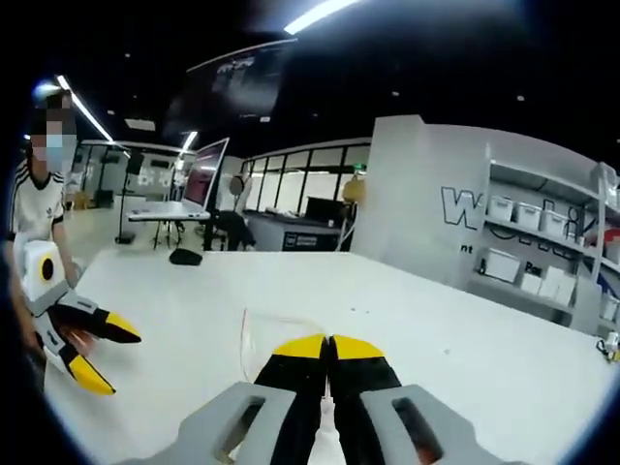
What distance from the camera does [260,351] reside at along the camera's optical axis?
0.24m

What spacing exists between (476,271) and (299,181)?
3969mm

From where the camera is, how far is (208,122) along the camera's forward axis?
53.9cm

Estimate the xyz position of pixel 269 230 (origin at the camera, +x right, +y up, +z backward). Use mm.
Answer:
(-607, 144, -2370)

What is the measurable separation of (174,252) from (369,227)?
262.0 cm

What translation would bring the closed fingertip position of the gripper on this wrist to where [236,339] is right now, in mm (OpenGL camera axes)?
(-136, -88, -134)

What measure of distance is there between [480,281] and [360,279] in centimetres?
170.5

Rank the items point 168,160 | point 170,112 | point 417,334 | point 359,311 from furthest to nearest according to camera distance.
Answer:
point 168,160 > point 170,112 > point 359,311 > point 417,334

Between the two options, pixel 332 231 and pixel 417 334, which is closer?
pixel 417 334

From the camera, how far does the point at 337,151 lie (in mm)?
3964

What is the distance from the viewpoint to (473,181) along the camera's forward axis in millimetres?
1953

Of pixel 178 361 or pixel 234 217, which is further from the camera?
pixel 234 217

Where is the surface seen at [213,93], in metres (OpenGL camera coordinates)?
(-0.383, 0.529, -0.511)

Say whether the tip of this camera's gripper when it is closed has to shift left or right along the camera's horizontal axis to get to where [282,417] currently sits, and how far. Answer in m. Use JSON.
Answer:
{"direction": "left", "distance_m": 0.023}

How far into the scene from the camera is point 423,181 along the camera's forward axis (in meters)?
2.37

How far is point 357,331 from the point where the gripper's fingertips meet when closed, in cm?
25.9

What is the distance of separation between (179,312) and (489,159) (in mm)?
2302

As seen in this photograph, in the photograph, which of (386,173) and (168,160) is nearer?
(386,173)

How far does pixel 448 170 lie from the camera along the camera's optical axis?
2.16m

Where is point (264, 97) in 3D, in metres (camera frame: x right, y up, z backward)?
(-0.163, 0.419, -0.469)

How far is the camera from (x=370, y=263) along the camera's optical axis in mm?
967

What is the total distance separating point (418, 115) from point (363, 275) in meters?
2.78

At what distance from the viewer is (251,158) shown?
5308mm

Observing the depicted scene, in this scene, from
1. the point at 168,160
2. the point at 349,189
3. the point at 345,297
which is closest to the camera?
the point at 345,297

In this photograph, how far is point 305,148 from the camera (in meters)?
4.47

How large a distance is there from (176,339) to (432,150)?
2.99 m

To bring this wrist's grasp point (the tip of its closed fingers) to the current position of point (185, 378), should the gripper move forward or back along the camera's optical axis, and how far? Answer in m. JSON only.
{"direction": "forward", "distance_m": 0.028}
